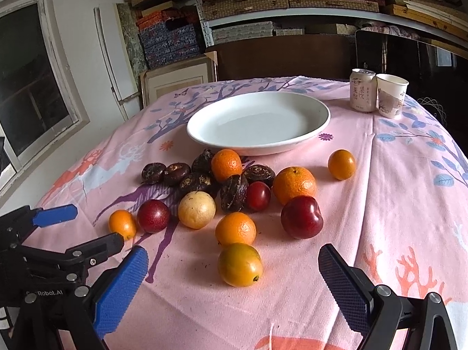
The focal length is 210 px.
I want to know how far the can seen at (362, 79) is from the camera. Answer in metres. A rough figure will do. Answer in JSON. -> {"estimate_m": 0.33}
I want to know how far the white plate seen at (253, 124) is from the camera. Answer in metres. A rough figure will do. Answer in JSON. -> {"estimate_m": 0.39}
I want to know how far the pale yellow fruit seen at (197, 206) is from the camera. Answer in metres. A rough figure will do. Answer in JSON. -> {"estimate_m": 0.22}
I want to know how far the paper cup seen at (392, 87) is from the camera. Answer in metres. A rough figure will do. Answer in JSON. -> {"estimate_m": 0.29}
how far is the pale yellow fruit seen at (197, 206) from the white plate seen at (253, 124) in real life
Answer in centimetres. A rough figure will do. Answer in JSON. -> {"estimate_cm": 23}
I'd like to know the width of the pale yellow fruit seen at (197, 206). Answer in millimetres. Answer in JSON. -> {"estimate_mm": 38}
